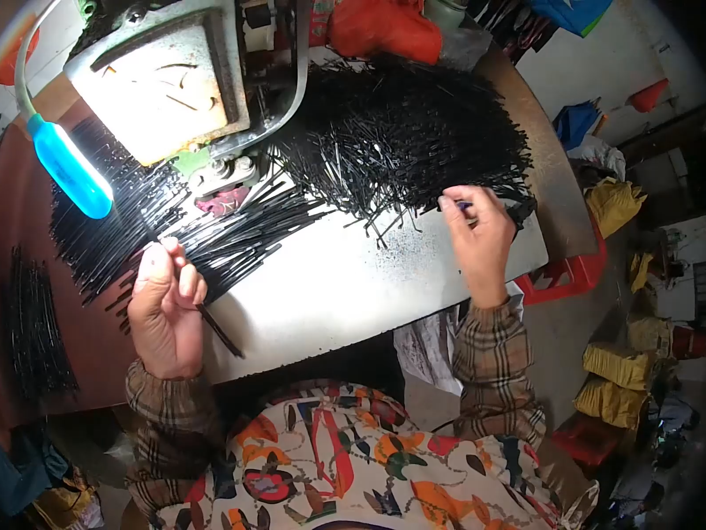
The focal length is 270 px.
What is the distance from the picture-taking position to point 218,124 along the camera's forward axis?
0.15 m

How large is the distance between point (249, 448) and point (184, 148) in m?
0.30

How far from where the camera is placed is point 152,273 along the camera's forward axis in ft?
0.60

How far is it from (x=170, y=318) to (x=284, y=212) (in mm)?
176

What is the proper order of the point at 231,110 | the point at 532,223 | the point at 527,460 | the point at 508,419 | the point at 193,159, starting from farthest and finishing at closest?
the point at 532,223 > the point at 193,159 > the point at 508,419 > the point at 527,460 > the point at 231,110

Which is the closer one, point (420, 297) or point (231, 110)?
point (231, 110)

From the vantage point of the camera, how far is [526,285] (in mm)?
1160

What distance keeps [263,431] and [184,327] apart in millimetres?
176

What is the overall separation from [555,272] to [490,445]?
1548mm

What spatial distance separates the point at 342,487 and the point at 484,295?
24.2 cm

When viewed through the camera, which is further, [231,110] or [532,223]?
[532,223]

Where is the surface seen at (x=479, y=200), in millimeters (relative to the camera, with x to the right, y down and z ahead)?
(138, -72, 268)

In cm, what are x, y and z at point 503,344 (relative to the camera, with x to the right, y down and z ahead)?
(17.1, 8.7, 26.3)

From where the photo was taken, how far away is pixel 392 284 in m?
0.33

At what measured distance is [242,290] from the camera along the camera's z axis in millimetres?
294

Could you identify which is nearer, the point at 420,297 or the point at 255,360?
the point at 255,360

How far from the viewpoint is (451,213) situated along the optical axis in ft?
0.97

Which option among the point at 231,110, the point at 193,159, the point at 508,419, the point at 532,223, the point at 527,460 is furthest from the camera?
the point at 532,223

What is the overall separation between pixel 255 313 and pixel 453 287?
25.5 cm

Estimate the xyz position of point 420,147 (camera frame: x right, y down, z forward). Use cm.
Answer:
(8.9, -15.6, 32.5)

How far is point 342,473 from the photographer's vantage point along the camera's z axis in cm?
20.1

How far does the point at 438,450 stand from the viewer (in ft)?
0.74

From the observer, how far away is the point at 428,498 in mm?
157
